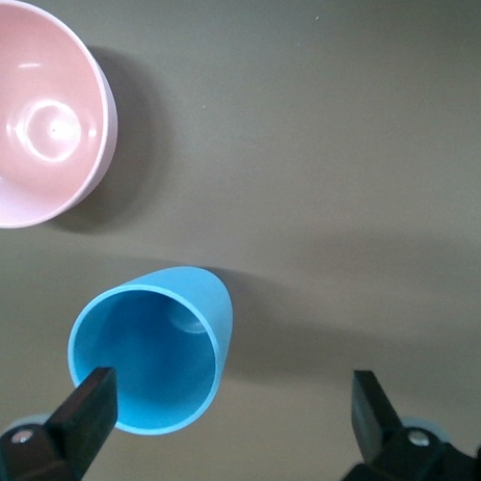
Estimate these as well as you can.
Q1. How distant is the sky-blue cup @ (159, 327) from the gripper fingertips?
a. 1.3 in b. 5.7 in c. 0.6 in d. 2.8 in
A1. b

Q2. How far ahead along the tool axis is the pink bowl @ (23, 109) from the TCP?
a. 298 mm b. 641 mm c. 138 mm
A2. c

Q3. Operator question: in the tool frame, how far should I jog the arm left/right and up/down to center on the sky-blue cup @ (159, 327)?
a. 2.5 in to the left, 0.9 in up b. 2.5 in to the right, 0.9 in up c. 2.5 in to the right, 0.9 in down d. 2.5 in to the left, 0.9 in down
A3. d

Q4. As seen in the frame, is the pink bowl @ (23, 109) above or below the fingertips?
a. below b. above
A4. b

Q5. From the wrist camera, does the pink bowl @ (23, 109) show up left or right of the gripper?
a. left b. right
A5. a

